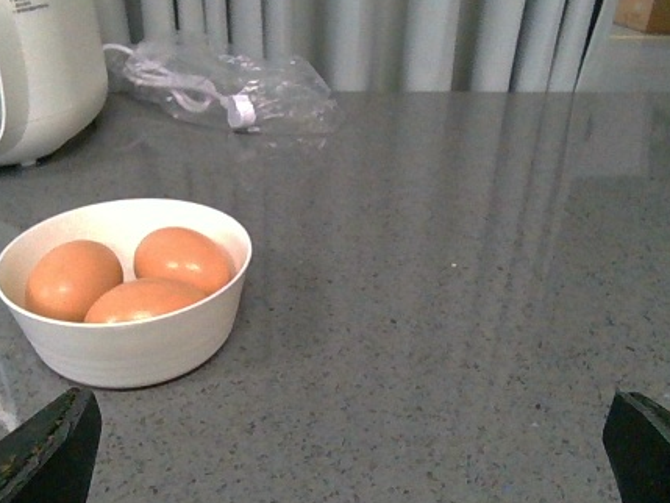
How far do the arm's fingertips sit from the bowl @ (127, 339)? Measure in cm. Answer in JSON.

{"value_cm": 16.4}

